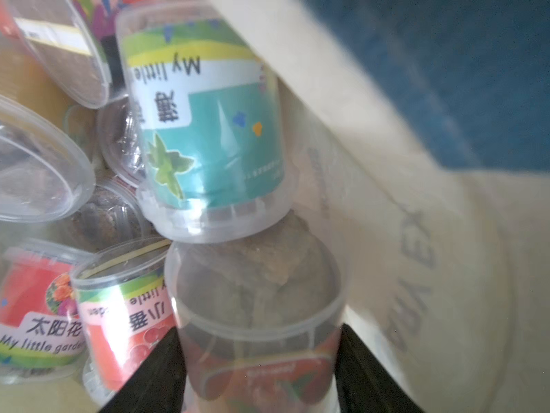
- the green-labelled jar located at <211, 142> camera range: 65 mm
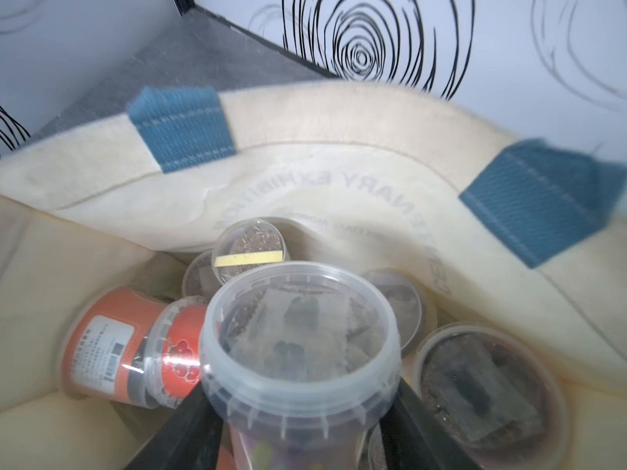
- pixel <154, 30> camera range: 549 mm
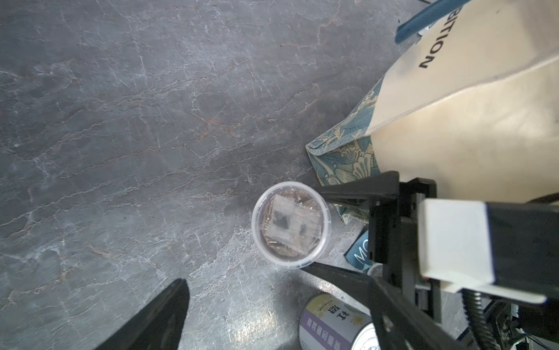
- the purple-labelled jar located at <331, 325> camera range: 207 mm
